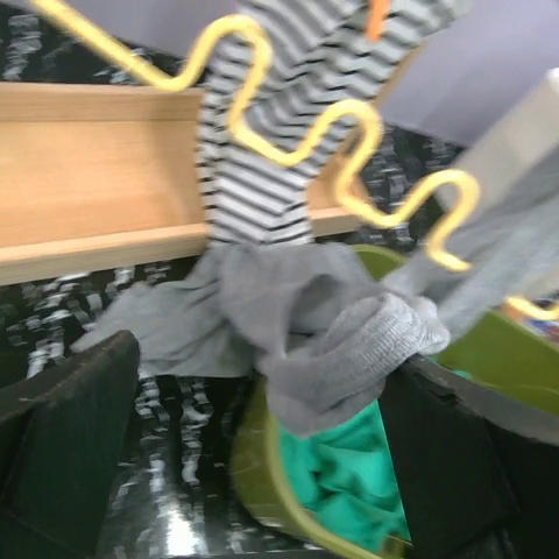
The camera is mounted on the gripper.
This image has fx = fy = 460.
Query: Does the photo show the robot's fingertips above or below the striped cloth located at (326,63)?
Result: below
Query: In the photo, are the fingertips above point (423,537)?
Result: yes
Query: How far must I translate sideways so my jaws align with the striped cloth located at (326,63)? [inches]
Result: 2.3 inches to the right
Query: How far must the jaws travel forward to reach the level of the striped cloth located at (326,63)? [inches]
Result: 13.2 inches
